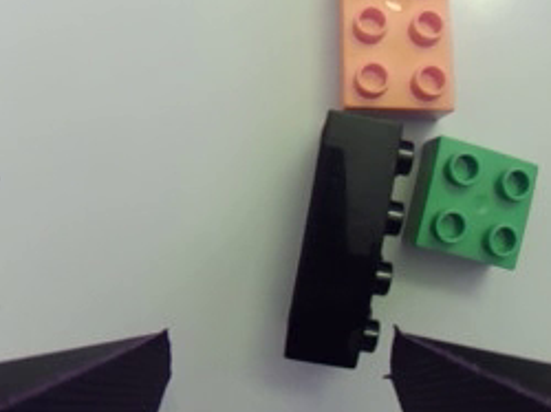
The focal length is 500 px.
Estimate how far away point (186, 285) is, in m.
0.155
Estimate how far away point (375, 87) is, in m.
0.130
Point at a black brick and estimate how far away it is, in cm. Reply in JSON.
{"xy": [344, 241], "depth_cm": 12.3}
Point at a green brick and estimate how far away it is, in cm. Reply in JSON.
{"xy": [477, 206], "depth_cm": 13.0}
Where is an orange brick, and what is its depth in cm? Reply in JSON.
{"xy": [395, 5], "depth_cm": 12.9}
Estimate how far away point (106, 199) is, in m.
0.156
